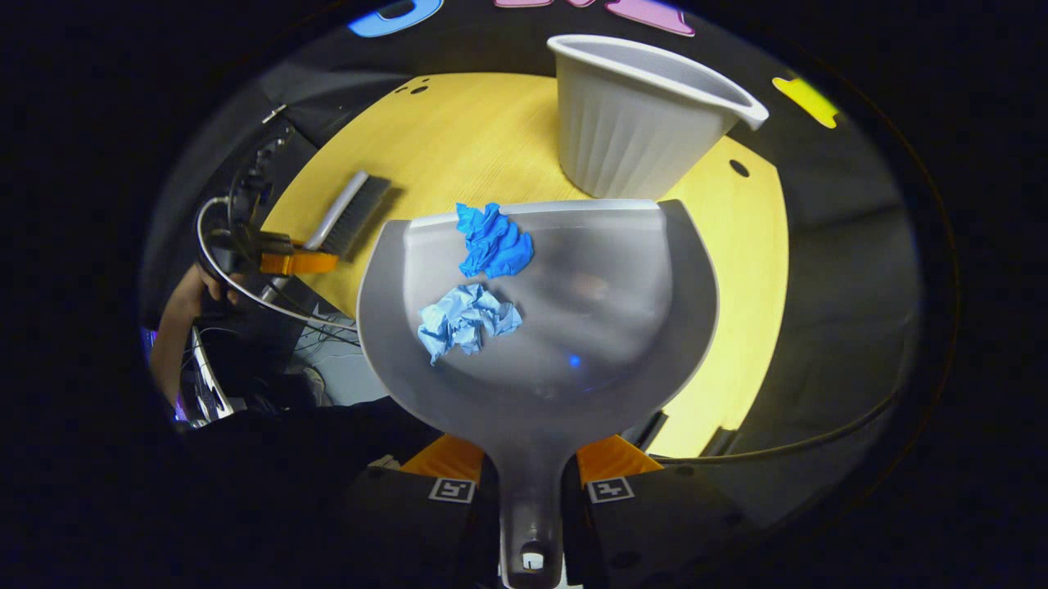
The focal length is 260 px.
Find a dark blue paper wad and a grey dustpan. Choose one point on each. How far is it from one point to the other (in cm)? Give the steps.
Dark blue paper wad: pixel (494, 241), depth ≈ 15.1 cm
Grey dustpan: pixel (598, 335), depth ≈ 14.3 cm
Offset across the image ≈ 8.6 cm
Depth offset = 15.1 - 14.3 = 0.8 cm
Total distance = √(offset across the image² + depth offset²) = √(8.6² + 0.8²) = 8.6 cm
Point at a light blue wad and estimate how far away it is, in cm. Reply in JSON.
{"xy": [463, 317], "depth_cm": 14.9}
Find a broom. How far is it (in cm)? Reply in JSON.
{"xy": [350, 210], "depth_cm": 17.5}
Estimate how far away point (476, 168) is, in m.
0.222
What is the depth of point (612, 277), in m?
0.147
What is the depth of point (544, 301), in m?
0.151
